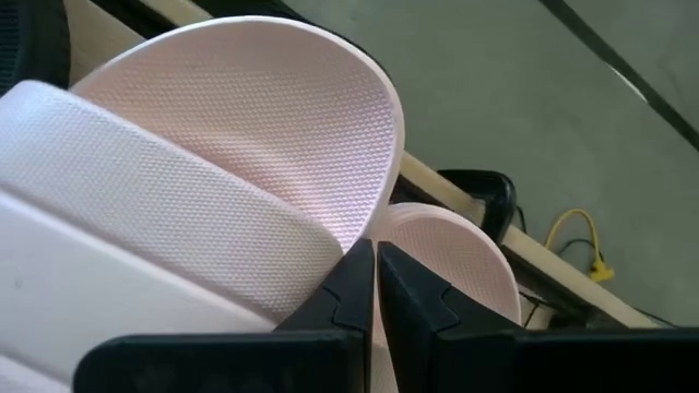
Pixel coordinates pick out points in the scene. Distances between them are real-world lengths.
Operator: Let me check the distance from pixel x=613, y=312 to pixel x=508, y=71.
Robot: 1.19 m
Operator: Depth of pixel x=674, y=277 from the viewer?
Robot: 1.62 m
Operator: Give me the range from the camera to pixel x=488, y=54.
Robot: 1.31 m
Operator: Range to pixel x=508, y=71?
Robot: 1.34 m
